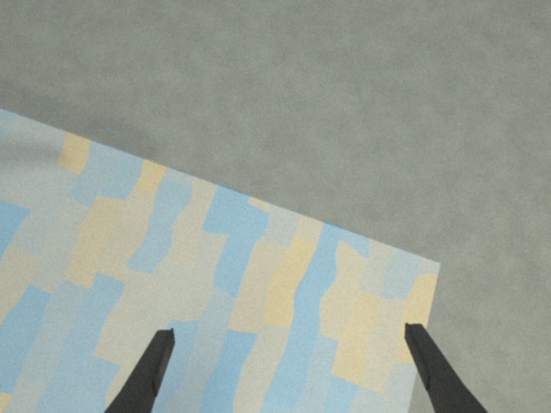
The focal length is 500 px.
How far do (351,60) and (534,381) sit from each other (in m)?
0.903

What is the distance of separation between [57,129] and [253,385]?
0.735ft

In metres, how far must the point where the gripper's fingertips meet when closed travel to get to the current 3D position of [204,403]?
0.175

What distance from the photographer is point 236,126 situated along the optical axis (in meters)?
1.217

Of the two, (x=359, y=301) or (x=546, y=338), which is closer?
(x=359, y=301)

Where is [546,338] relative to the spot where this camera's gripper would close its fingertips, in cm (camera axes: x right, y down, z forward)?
(64.0, 27.1, 101.3)

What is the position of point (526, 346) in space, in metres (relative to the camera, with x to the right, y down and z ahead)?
(0.592, 0.330, 1.173)

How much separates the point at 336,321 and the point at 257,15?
1.130 meters

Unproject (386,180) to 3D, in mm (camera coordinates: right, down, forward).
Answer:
(275, -66, 1236)

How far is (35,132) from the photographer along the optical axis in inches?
13.79

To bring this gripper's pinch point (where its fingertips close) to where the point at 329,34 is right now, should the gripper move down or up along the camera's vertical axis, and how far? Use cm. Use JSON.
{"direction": "up", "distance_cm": 50.4}

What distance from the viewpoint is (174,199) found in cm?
35.2

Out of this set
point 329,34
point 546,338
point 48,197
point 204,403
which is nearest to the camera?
point 204,403

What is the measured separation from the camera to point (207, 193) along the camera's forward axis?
1.168 feet

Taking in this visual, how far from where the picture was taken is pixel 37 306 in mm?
320

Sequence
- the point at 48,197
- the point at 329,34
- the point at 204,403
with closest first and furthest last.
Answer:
1. the point at 204,403
2. the point at 48,197
3. the point at 329,34

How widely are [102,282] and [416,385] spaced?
37.81 inches

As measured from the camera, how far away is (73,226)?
337 mm

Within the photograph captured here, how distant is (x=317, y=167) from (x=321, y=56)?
308 mm

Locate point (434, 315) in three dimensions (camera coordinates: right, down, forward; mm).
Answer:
(371, 255, 1162)

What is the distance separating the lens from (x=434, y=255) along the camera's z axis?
120.1 centimetres

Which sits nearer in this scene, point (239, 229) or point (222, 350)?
point (222, 350)

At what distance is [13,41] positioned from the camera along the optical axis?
1.194m

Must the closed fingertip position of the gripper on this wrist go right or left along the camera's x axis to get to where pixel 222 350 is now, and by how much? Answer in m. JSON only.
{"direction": "left", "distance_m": 0.040}

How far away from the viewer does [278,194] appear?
118.6 centimetres

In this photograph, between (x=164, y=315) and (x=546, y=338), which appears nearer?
(x=164, y=315)

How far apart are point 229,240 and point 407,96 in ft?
3.535
